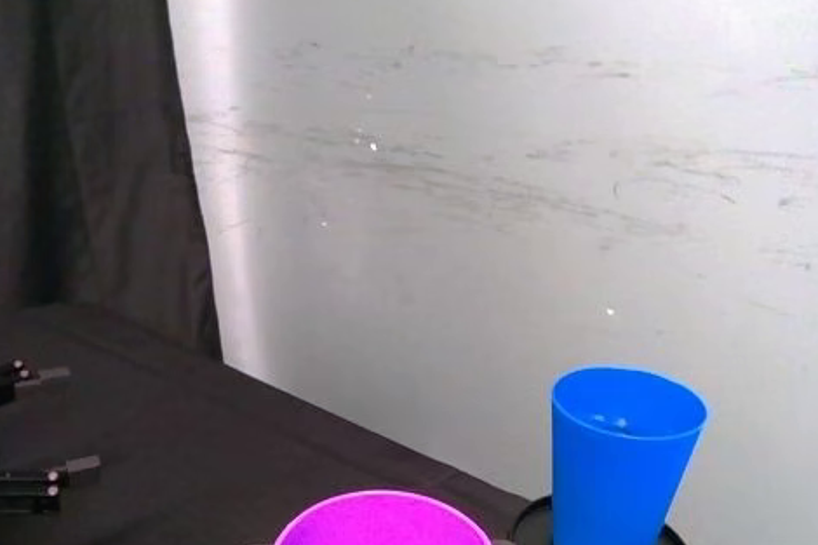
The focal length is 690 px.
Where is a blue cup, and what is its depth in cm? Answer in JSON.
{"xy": [618, 451], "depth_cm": 27.3}
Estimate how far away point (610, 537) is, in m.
0.297
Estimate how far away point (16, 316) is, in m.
0.852
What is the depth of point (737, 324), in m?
0.647
